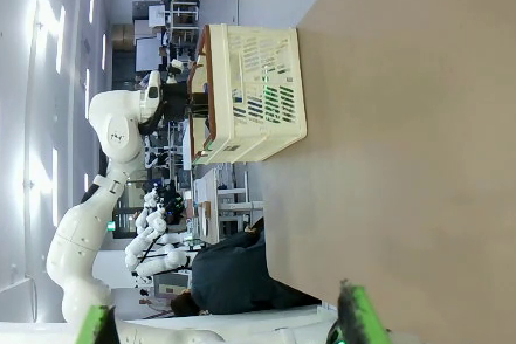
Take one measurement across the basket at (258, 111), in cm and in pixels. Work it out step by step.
Actual span ≈ 20.1 cm
Edges: (209, 94), (303, 98)
Apparent span = √((303 − 209)² + (98 − 94)²) = 94 px
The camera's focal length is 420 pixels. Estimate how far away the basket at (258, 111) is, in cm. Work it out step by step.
Distance = focal length × actual span / apparent span = 420 × 20.1 / 94 = 89.8 cm
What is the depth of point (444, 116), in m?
0.45
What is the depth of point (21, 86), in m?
3.54
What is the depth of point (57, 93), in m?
4.44
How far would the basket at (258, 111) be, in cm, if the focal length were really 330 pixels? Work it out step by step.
Distance = focal length × actual span / apparent span = 330 × 20.1 / 94 = 70.6 cm
